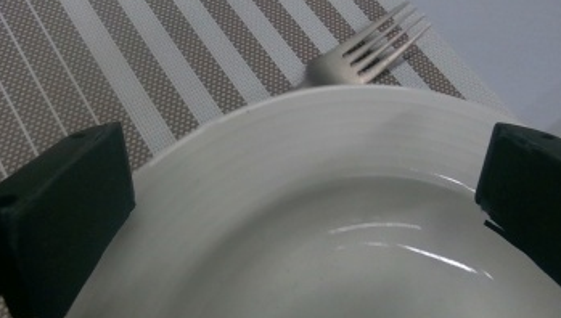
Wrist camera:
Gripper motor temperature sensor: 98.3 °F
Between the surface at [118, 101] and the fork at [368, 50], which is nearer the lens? the surface at [118, 101]
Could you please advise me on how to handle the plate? Grip the rim gently and keep it level.
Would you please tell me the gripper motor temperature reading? 98.3 °F
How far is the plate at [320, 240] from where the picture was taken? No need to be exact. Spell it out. one hundred twenty-five millimetres
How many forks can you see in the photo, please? Just one fork.
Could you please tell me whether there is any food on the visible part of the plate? No, the visible part of the plate is empty.
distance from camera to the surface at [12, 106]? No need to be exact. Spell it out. one hundred forty-one millimetres
